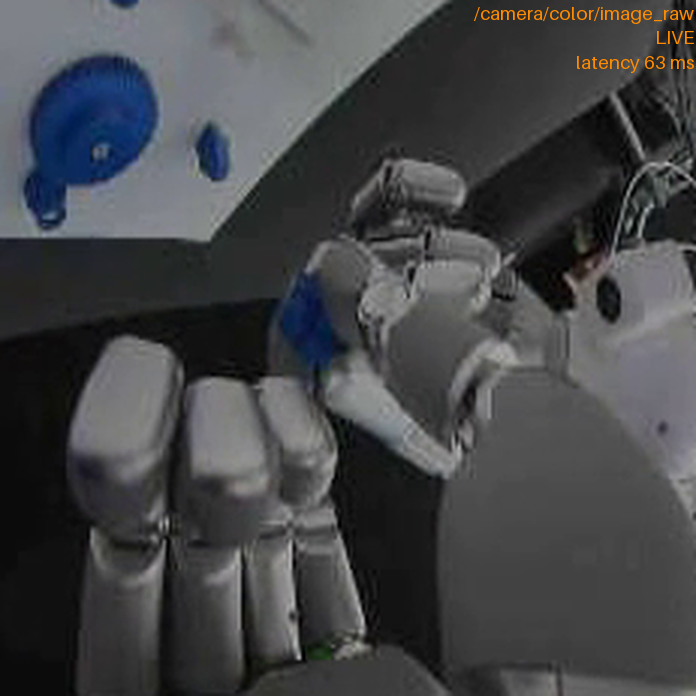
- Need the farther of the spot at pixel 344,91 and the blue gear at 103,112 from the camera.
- the spot at pixel 344,91
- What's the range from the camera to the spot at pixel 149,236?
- 29.3 centimetres
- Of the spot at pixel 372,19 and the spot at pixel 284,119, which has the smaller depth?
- the spot at pixel 372,19
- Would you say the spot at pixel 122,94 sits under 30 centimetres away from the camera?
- yes
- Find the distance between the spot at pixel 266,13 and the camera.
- 17.7 centimetres
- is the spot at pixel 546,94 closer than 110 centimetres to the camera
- yes
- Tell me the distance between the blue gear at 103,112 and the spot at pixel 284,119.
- 13.3 centimetres
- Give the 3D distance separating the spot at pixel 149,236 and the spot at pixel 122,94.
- 15.3 centimetres
